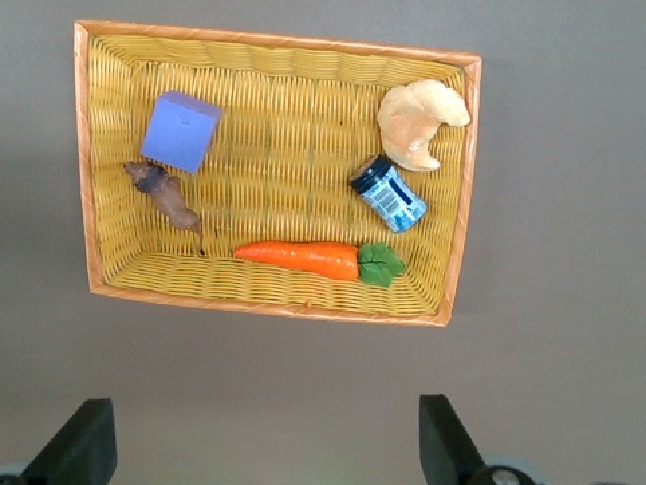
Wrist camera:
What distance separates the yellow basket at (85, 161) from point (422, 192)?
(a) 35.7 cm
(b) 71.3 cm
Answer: (a) 35.7 cm
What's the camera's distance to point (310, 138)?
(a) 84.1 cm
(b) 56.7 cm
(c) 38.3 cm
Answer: (b) 56.7 cm
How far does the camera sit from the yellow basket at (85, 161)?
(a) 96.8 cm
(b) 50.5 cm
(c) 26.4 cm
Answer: (b) 50.5 cm
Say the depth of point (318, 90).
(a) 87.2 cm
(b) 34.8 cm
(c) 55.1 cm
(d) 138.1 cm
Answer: (c) 55.1 cm
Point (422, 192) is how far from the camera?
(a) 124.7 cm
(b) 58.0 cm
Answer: (b) 58.0 cm
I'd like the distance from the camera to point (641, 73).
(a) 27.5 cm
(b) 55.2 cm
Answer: (b) 55.2 cm
